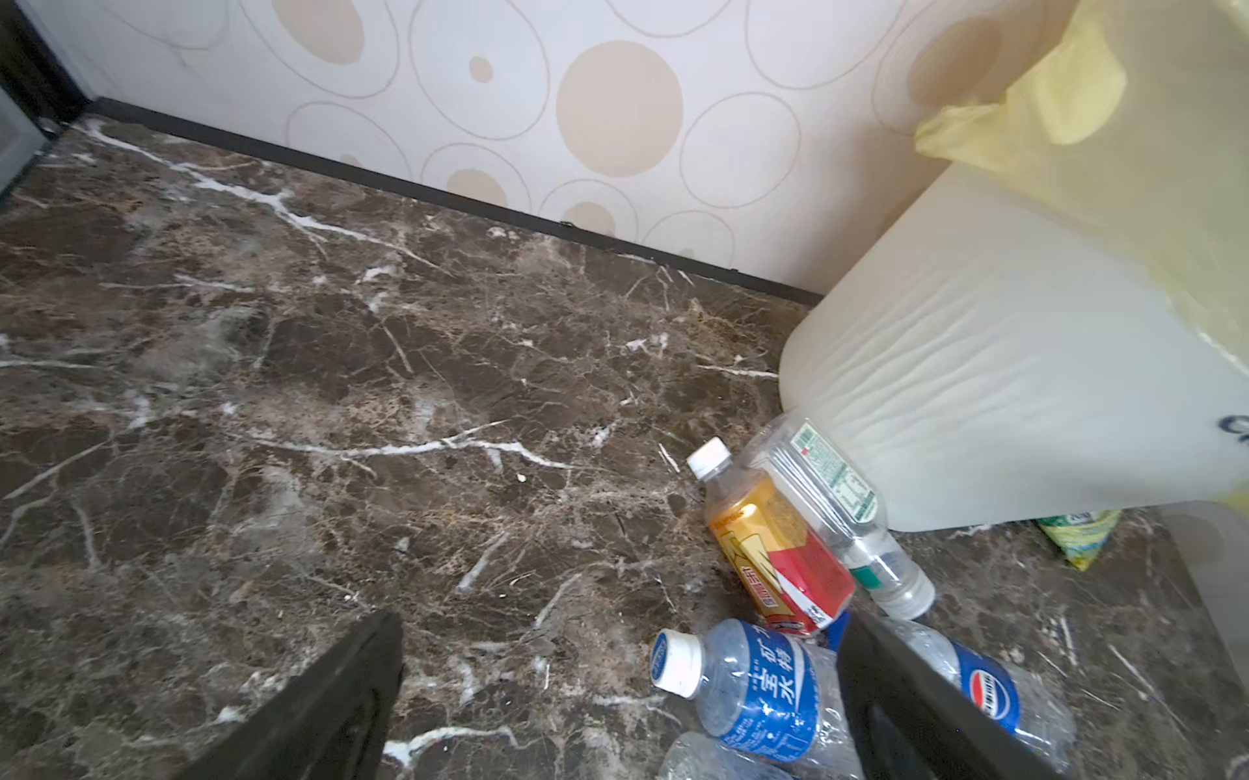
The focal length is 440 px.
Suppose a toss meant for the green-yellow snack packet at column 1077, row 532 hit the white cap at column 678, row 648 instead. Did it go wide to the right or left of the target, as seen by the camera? left
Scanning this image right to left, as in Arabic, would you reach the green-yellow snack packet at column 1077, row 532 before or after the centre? before
